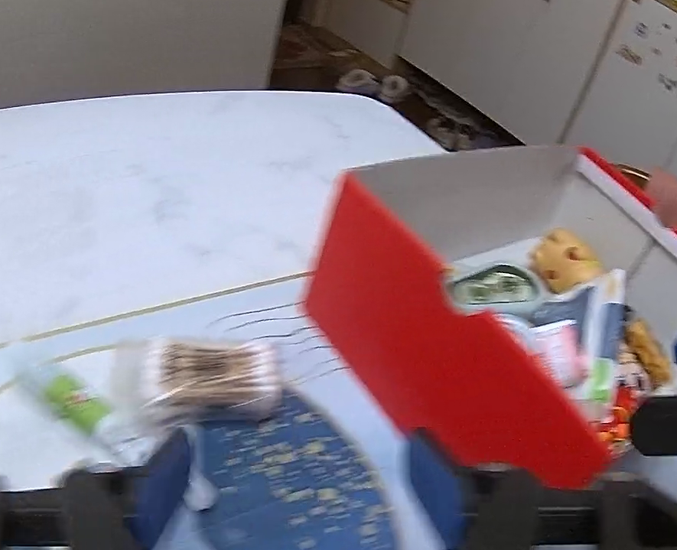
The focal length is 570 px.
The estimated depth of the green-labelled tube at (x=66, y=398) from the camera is 26.8 cm.
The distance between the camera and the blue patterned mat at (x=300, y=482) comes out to 28.9 cm.
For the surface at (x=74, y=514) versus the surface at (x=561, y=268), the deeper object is the surface at (x=561, y=268).
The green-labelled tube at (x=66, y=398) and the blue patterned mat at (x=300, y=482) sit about 13.1 cm from each other.
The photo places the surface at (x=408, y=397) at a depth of 31.3 cm.
